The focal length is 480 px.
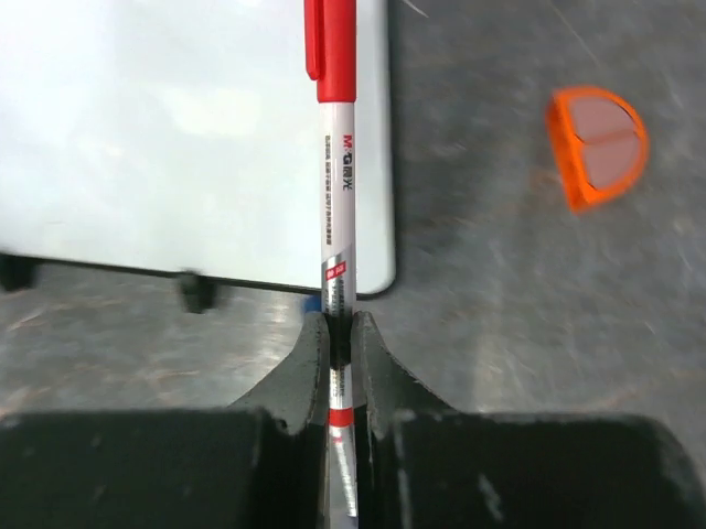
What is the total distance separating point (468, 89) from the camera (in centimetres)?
30.1

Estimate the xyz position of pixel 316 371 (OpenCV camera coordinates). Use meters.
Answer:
(-0.007, 0.022, 0.095)

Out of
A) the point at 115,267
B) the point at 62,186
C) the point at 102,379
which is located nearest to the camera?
the point at 62,186

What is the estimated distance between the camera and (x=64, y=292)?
348 mm

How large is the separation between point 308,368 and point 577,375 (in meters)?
0.23

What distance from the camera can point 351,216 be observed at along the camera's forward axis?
0.14 m

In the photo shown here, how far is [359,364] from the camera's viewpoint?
0.337 feet

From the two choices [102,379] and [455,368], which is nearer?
[455,368]

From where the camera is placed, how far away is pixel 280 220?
25.1cm

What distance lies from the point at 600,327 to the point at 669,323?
0.04 metres

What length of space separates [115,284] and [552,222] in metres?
0.30

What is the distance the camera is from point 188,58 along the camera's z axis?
0.673 ft

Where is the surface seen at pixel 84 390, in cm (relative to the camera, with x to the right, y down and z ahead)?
(-19.3, 9.1, 33.7)

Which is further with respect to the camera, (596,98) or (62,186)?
(62,186)

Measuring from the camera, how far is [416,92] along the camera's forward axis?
308mm

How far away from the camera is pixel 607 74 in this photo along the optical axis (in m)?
0.28

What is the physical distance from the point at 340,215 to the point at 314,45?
44 mm

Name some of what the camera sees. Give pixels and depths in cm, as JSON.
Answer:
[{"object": "red-capped marker", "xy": [335, 187], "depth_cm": 13.2}]
